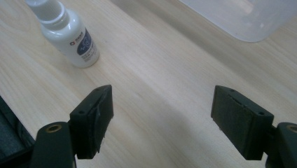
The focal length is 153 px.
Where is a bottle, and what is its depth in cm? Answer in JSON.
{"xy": [67, 36], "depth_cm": 11.2}
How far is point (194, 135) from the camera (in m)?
0.14
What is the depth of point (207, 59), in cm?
15.8
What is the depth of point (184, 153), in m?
0.13
